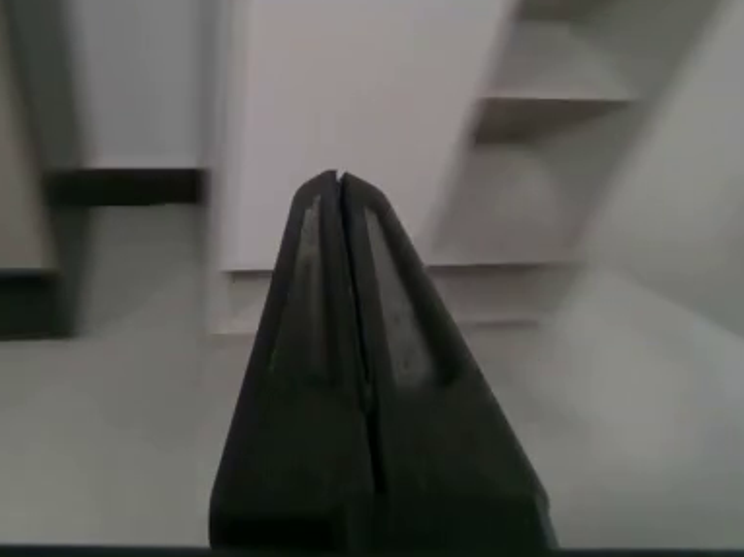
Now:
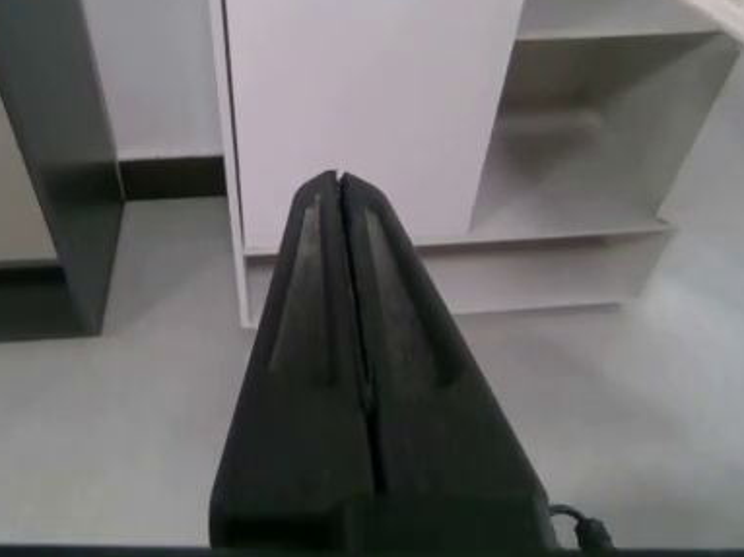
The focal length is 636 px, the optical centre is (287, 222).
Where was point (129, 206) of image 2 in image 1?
[95, 211]
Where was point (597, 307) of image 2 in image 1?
[519, 323]
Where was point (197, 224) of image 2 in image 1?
[168, 231]
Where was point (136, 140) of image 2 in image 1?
[117, 150]
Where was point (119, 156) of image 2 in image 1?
[90, 164]
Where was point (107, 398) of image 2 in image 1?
[85, 401]
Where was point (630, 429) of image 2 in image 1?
[541, 433]
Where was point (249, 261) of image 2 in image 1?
[222, 278]
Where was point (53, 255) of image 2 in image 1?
[39, 264]
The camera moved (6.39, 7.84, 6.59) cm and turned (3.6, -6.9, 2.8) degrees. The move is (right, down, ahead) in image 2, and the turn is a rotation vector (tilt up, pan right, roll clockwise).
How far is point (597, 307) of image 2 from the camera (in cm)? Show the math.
In image 1: (519, 323)
Lens distortion: small
Without the rotation = (519, 323) rotated by (-3.6, 6.9, -2.8) degrees = (620, 357)
Parallax in y = 357 - 307 = 50 px
Pixels from centre = 357 - 222 = 135 px
Depth = (focal length * move down - pixels from centre * move ahead) / parallax = (636 * 7.84 - 135 * 6.59) / 50 = (4986.24 - 889.65) / 50 = 4096.59 / 50 = 81.9 cm
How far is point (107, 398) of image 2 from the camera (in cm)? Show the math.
In image 1: (85, 401)
Lens distortion: small
Without the rotation = (85, 401) rotated by (-3.6, 6.9, -2.8) degrees = (173, 447)
Parallax in x = 173 - 107 = 66 px
Pixels from centre = 173 - 287 = -114 px
Depth = (focal length * move right - pixels from centre * move ahead) / parallax = (636 * 6.39 - (-114) * 6.59) / 66 = (4064.04 - (-751.26)) / 66 = 4815.3 / 66 = 73.0 cm
